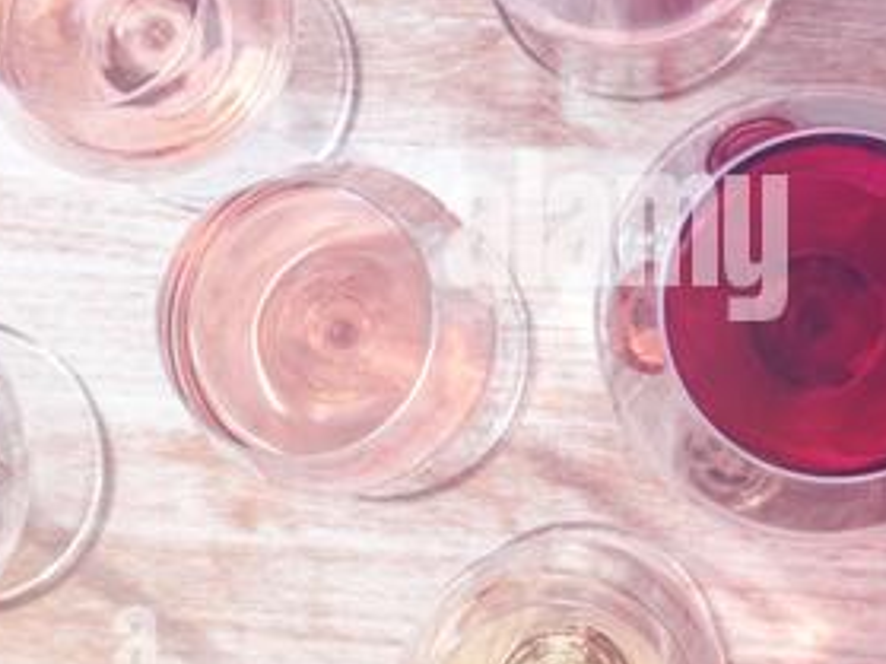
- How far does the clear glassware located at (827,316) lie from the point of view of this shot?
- Maybe 55.3 cm.
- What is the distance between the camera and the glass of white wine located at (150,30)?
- It's roughly 57.7 cm from the lens.
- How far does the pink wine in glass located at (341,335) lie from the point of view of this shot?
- It's roughly 57.4 cm from the lens.
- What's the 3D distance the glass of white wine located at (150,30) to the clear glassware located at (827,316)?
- approx 17.8 cm
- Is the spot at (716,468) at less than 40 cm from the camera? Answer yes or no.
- no
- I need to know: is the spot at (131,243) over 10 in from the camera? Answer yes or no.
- yes
